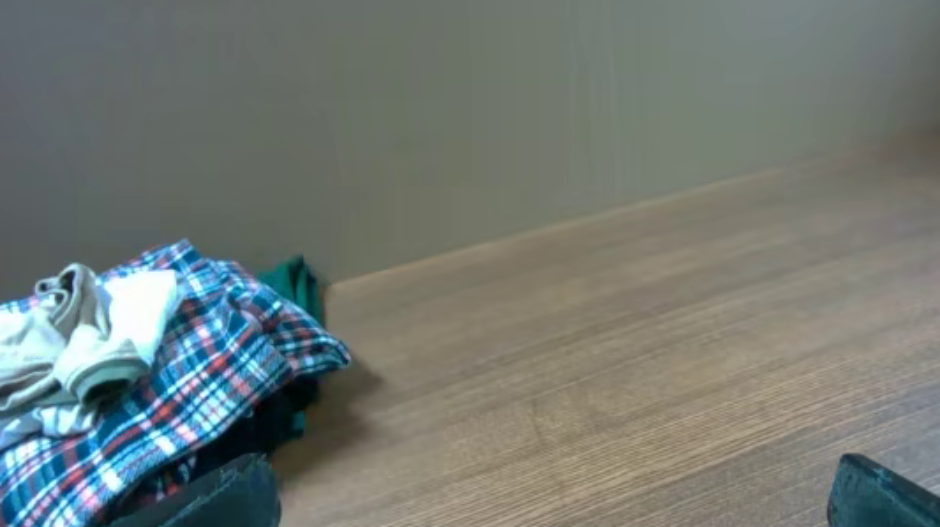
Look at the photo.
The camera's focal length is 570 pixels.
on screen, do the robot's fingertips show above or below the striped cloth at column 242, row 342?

Below.

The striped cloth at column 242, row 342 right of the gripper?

No.

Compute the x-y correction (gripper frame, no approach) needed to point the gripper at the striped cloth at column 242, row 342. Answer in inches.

left: 7.4; down: 4.4

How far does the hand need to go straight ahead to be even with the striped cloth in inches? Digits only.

8.6

